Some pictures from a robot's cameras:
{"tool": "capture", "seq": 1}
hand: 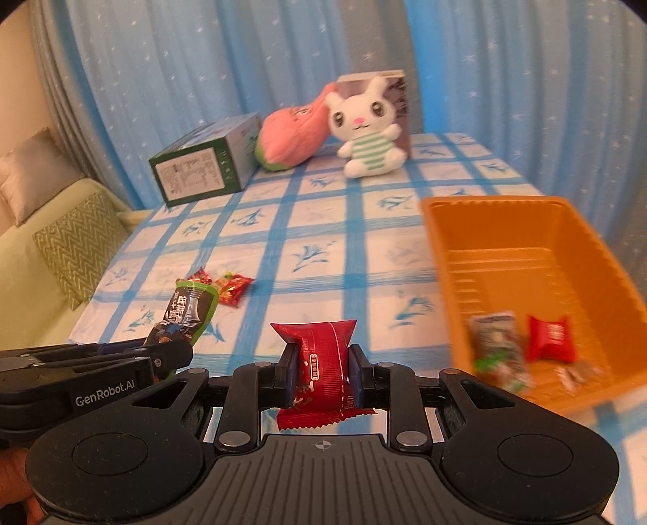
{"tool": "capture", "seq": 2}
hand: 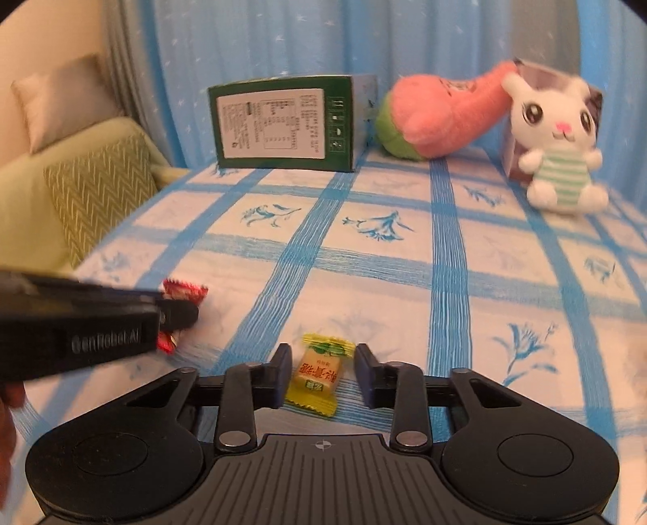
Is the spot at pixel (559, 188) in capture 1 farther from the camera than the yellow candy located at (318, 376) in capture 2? yes
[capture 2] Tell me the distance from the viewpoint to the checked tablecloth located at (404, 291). 21.1cm
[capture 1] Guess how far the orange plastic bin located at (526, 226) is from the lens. 32.5cm
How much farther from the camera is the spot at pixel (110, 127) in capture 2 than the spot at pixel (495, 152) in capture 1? 16.4cm
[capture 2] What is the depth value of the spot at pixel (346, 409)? 15.0cm
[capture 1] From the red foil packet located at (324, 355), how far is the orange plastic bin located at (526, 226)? 34.3cm
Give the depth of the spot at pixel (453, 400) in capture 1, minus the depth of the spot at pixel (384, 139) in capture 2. -33.5cm
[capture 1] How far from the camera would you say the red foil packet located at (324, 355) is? 13.1cm
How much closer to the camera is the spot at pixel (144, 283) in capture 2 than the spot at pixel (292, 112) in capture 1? 37.3cm
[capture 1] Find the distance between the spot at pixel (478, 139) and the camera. 69.6cm
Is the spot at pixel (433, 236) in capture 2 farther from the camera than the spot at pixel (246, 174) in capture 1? no
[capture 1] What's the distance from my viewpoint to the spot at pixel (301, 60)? 70.6cm
